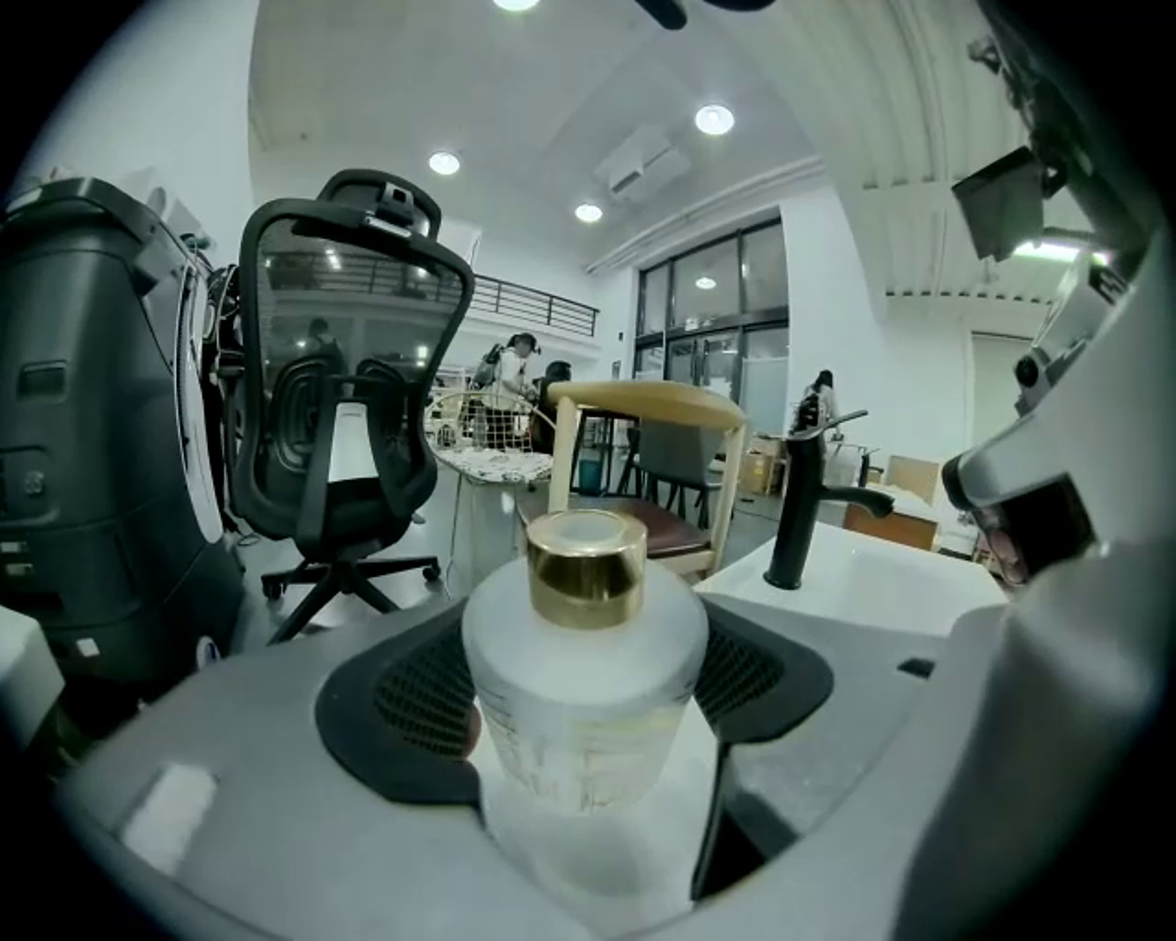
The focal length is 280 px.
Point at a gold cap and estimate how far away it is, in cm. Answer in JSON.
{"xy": [585, 557], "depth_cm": 5.4}
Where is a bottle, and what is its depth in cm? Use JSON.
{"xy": [585, 642], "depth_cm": 5.6}
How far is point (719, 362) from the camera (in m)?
4.399
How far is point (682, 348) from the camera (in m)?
4.985
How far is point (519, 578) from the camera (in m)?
0.074
